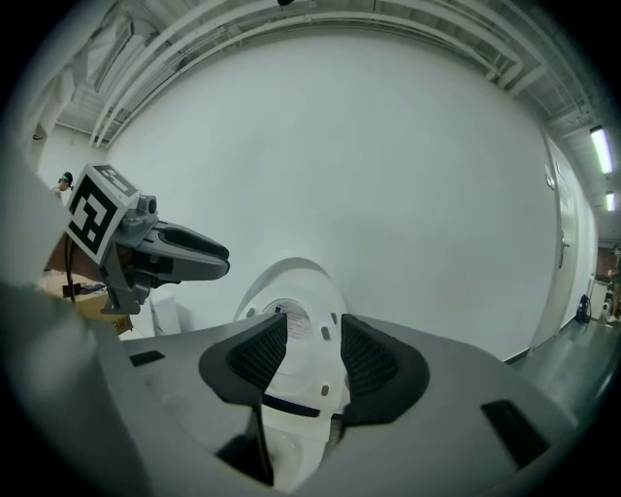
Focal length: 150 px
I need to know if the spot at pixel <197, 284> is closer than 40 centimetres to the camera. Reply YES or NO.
NO
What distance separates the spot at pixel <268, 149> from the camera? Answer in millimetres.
564 millimetres
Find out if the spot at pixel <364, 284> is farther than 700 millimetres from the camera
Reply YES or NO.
NO
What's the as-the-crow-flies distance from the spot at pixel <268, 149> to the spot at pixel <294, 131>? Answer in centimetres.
14.1 centimetres
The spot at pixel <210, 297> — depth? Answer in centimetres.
63.5 centimetres
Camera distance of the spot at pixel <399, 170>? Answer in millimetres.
493 millimetres
